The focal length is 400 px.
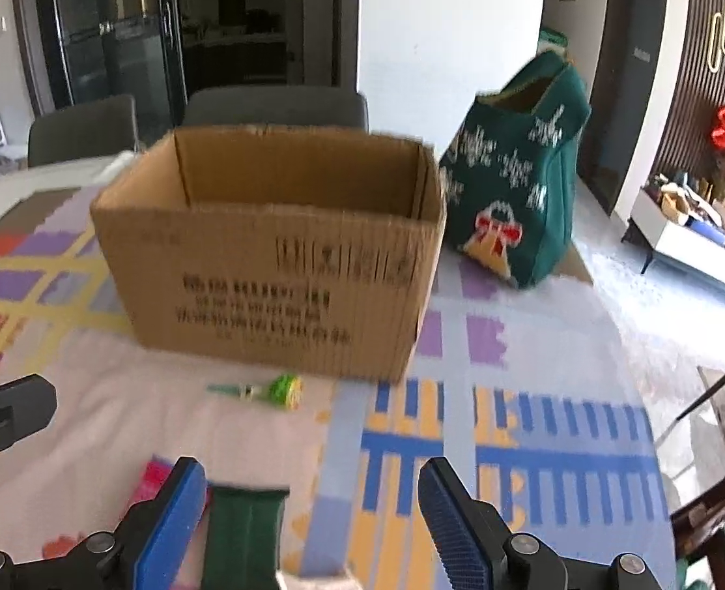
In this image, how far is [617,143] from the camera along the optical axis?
98.93 inches

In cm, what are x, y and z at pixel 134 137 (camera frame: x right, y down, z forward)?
(-52.6, -40.2, 80.3)

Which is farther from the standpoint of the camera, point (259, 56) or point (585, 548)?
point (259, 56)

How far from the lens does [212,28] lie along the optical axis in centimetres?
293.4

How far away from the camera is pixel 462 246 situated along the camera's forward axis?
44.2 centimetres

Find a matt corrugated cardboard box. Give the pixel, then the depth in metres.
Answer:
(268, 271), 0.246 metres

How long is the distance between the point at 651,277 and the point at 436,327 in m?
2.301

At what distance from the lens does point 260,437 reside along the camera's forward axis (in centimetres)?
27.1

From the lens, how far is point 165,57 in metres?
1.314

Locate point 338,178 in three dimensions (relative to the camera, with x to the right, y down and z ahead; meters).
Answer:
(-0.020, -0.105, 0.354)

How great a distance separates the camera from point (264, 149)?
33.9cm

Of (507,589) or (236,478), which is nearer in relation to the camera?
(507,589)

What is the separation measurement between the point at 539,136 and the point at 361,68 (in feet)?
3.631

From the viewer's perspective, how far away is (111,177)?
2.042 ft

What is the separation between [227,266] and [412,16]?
4.220ft

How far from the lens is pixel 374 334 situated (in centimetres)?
27.5

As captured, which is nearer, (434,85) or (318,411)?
(318,411)

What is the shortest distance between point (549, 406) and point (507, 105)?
0.988 ft

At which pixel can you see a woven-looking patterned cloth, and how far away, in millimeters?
(502,375), 336 millimeters
